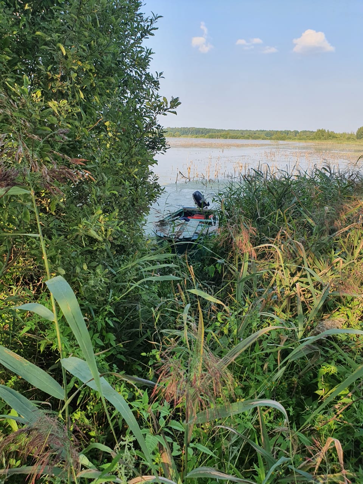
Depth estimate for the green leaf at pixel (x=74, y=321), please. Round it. about 91 centimeters
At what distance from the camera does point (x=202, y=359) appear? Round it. about 102 centimeters
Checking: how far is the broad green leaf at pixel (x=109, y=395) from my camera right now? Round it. about 98 centimeters
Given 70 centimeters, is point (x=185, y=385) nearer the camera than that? no
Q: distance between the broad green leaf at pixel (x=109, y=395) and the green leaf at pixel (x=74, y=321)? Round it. about 20 centimeters
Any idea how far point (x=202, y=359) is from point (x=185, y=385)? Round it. about 7 centimeters
